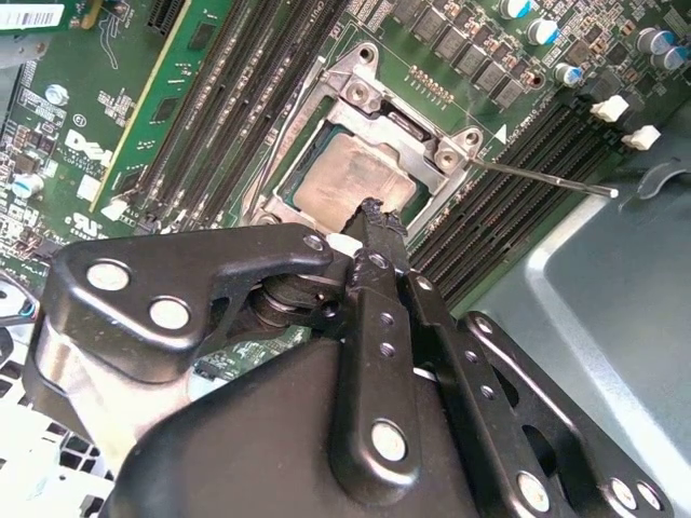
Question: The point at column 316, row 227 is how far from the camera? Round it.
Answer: About 19 centimetres

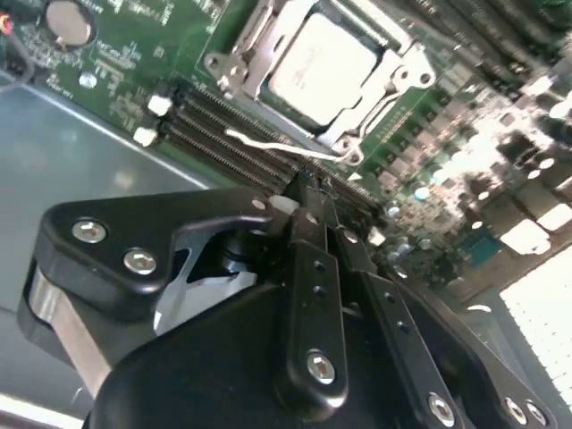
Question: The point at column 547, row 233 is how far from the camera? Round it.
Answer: About 20 centimetres

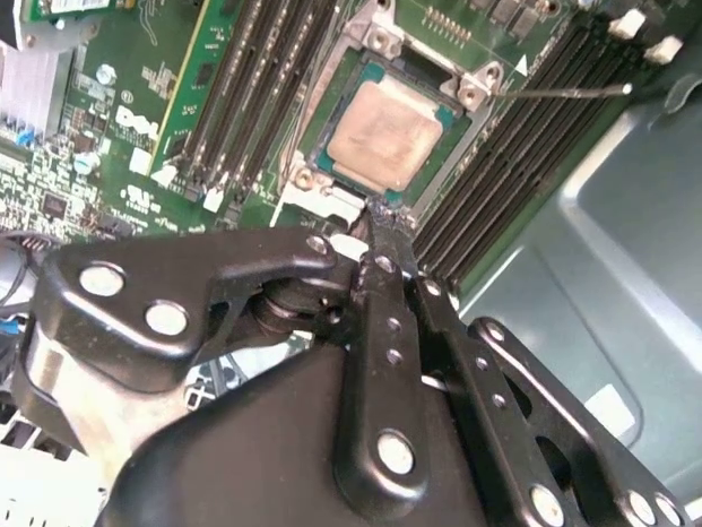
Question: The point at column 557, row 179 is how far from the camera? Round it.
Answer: About 22 centimetres

